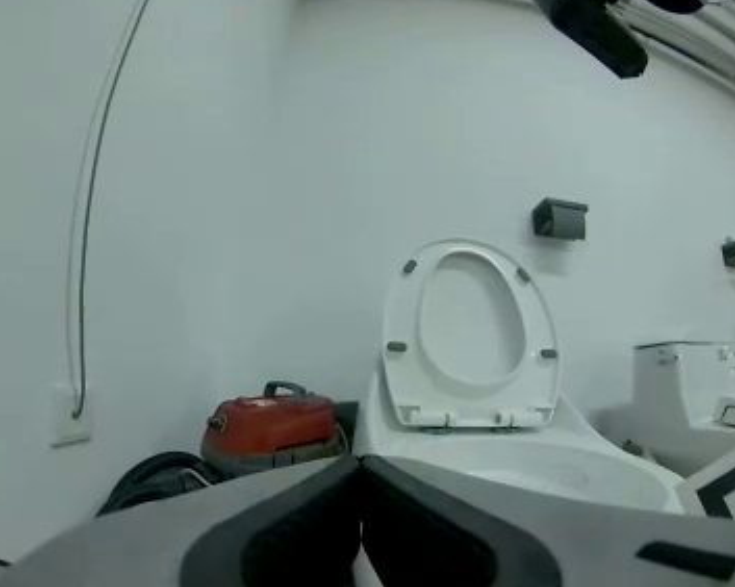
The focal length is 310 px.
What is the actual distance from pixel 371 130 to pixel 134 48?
86.6cm

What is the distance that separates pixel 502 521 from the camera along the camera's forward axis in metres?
0.062

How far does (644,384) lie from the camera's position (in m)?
0.722

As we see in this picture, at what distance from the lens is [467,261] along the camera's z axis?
0.698 m

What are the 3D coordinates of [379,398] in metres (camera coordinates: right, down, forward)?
(0.023, 0.191, 0.553)

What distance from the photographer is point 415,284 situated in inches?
25.73

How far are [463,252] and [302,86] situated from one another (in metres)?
1.045

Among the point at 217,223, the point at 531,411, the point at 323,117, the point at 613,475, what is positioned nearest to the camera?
the point at 613,475

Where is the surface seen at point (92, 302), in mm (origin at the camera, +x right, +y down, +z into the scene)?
(-440, 12, 406)

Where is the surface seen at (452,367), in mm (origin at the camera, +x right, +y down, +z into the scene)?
(165, 142, 586)

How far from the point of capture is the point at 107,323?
0.438 m

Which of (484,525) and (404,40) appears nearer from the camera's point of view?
(484,525)

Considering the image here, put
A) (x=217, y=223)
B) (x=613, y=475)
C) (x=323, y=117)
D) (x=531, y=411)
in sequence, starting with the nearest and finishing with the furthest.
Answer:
(x=613, y=475)
(x=531, y=411)
(x=217, y=223)
(x=323, y=117)

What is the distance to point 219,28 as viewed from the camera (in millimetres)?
671

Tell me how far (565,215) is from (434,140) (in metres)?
0.546

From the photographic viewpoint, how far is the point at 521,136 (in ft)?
3.730

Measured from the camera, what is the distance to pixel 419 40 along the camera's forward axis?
1258 millimetres

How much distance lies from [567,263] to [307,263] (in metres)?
0.916

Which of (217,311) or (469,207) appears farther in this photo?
(469,207)

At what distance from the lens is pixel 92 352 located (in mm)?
404

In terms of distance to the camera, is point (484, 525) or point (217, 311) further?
point (217, 311)

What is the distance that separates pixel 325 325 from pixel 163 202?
0.574 metres

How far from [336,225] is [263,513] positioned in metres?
1.022
